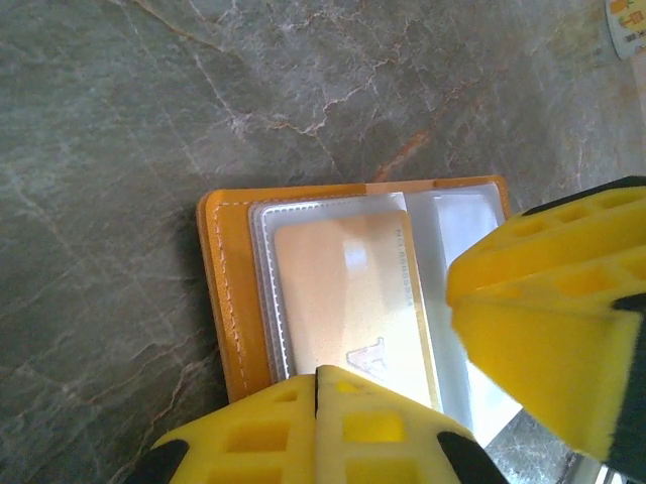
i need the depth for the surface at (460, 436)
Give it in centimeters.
The distance from the camera to the surface at (460, 436) comes out to 6.2 centimeters.
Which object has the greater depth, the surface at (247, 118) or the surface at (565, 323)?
Between the surface at (247, 118) and the surface at (565, 323), the greater distance from the camera belongs to the surface at (247, 118).
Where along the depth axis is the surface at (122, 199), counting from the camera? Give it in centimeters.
As far as I can tell, the surface at (122, 199) is 8.3 centimeters from the camera.
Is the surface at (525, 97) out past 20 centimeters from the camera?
yes
